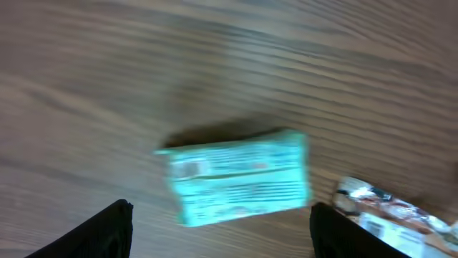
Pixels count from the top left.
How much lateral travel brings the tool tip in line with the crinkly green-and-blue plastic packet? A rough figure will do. Right 7 millimetres.
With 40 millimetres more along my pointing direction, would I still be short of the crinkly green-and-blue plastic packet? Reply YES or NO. YES.
